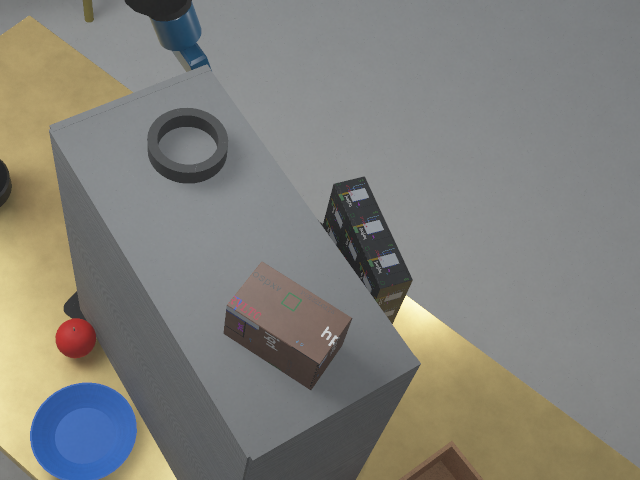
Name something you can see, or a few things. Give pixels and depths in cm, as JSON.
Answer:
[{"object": "box", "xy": [286, 325], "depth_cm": 103.3}]

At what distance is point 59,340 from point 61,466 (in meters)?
0.201

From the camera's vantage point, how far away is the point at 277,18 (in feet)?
10.101

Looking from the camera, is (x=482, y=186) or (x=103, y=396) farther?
(x=482, y=186)

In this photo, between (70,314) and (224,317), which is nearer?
(224,317)

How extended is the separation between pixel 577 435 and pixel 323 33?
1792mm

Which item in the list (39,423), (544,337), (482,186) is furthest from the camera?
(482,186)

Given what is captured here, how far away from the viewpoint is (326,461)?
125.6 cm

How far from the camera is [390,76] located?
3018 mm

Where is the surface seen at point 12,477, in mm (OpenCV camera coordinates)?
(-716, 553, 2234)

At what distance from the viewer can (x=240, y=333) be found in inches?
42.13

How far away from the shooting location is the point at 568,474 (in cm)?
160.8

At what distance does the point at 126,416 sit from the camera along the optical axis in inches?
60.58

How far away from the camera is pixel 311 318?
3.416 ft

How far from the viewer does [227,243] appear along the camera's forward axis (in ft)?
3.805

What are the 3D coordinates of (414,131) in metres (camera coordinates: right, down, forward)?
(0.287, -0.330, 2.919)

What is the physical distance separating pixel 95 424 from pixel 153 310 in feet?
1.624

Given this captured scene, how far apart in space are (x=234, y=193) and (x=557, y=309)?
167.5 cm
